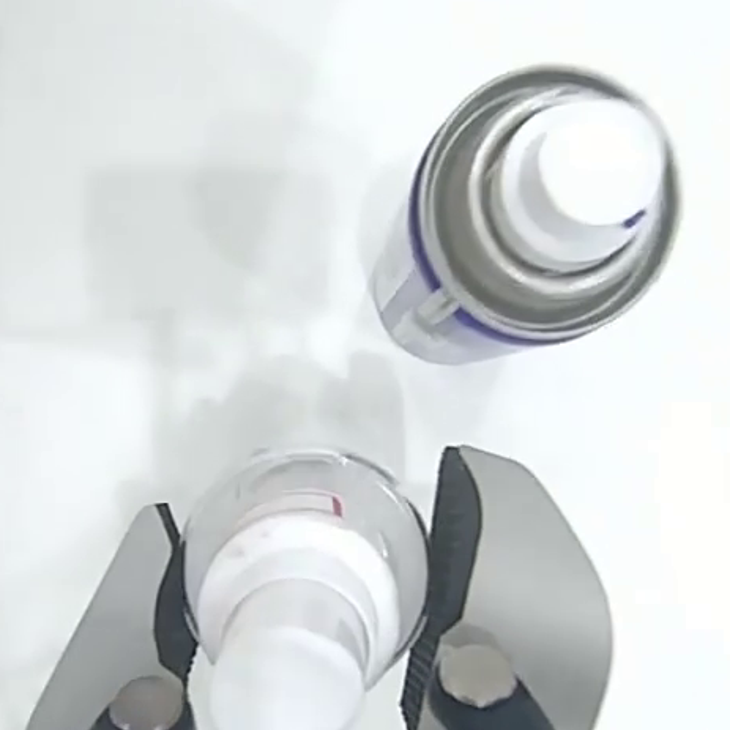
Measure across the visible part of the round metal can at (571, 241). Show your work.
Physical size ≈ 4.3 cm
Edge pixels: (414, 177), (656, 277)
Size in pixels = √((656 − 414)² + (277 − 177)²) = 262 px
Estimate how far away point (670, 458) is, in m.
0.223
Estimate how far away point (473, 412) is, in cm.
22.1
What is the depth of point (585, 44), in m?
0.207
